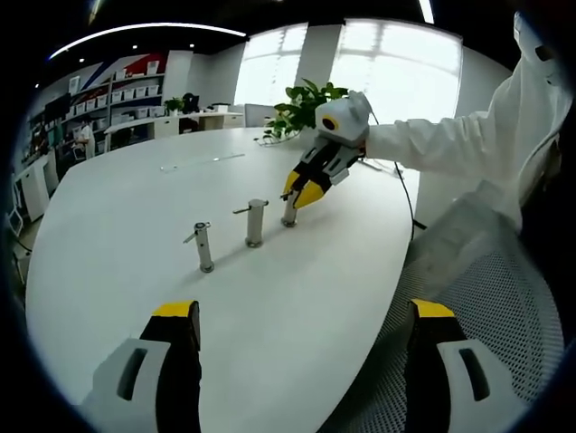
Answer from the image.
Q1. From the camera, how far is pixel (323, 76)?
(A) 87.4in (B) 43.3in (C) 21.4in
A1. A

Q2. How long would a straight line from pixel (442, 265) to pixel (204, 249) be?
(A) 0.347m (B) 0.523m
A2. A

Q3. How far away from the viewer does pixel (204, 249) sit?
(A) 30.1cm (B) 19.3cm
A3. B

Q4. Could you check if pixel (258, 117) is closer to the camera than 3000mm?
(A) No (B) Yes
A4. B

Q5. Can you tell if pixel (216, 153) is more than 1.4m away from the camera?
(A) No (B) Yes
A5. A

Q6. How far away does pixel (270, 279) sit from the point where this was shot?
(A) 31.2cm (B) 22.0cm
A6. B

